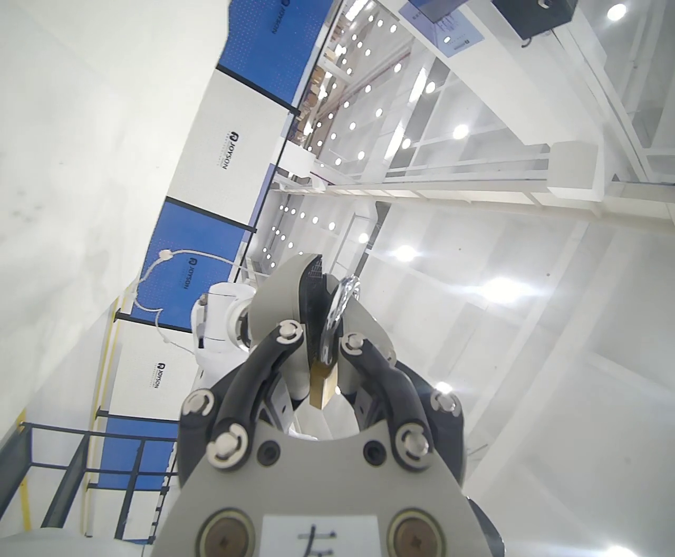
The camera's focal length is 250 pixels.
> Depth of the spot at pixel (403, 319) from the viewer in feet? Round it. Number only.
25
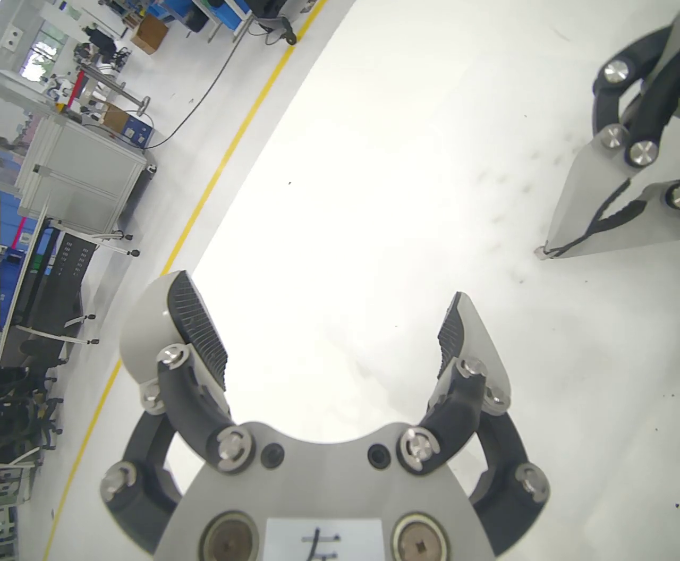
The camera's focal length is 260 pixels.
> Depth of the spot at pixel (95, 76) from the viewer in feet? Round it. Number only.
9
